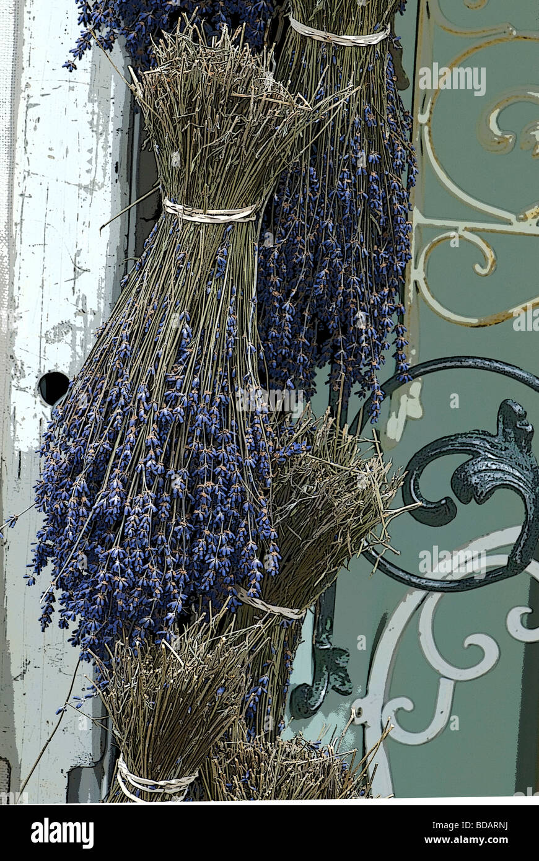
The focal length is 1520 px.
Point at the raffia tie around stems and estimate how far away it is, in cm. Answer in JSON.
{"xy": [339, 39], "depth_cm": 96.2}
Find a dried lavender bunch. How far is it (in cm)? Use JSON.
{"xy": [175, 372], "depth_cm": 90.8}
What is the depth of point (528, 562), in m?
1.164
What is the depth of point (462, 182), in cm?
112.3
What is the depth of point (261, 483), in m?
0.932
